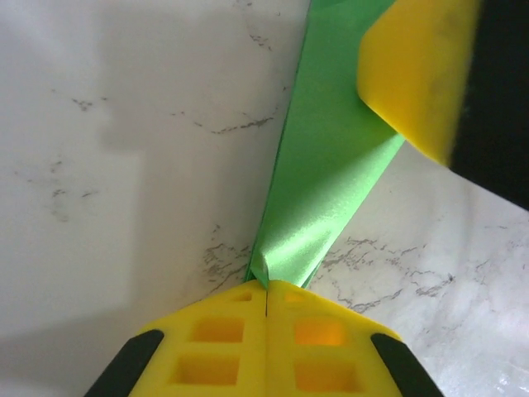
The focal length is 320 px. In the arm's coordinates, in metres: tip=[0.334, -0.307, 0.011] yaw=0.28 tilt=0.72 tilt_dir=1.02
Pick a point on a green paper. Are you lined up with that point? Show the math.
Green paper: at (336, 146)
Where the gripper would land, going straight down: (266, 297)
Offset right in the picture ≈ 0.020 m
Offset up in the picture ≈ 0.044 m
Picture right, in the arm's axes = (cos(yaw), sin(yaw)) = (cos(0.28), sin(0.28)) = (0.961, 0.276)
Picture up, in the arm's axes = (-sin(yaw), cos(yaw)) = (-0.276, 0.961)
Move = offset right × picture right + offset up × picture up = 0.020 × (0.961, 0.276) + 0.044 × (-0.276, 0.961) = (0.007, 0.048) m
New position = tip + move = (0.334, -0.307) + (0.007, 0.048) = (0.341, -0.259) m
Distance to move = √(0.007² + 0.048²) = 0.049 m
Lined up (within 0.02 m)? 0.049 ≥ 0.02, so no
